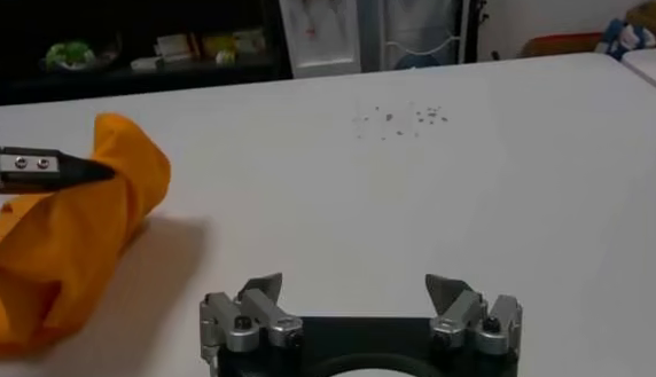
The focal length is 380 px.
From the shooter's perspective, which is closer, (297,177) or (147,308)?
(147,308)

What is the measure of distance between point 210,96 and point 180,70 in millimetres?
1295

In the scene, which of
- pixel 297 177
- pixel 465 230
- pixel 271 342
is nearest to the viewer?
pixel 271 342

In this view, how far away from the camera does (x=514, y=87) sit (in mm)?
519

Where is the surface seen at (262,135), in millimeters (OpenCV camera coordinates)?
(-86, -69, 500)

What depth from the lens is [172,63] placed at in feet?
5.99

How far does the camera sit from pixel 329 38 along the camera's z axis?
1553 mm

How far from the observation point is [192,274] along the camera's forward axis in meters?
0.33

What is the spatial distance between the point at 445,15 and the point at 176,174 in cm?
170.3

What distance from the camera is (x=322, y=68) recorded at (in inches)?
63.26

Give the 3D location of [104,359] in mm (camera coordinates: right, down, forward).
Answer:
(-162, 124, 274)

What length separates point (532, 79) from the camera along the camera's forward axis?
53.0 centimetres

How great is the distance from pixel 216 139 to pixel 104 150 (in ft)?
0.79

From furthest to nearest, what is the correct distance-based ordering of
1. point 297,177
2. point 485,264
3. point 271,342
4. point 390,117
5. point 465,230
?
point 390,117 → point 297,177 → point 465,230 → point 485,264 → point 271,342

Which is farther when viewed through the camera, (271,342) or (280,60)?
(280,60)

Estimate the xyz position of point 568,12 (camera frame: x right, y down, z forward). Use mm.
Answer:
(1117, -820, 1738)

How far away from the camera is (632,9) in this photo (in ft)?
5.56

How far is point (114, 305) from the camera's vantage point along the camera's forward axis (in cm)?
31.2

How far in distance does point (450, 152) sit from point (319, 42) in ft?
4.22

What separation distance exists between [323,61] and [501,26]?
35.51 inches

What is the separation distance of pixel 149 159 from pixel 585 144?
433mm

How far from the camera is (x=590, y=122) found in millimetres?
432

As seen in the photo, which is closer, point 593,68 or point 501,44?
point 593,68
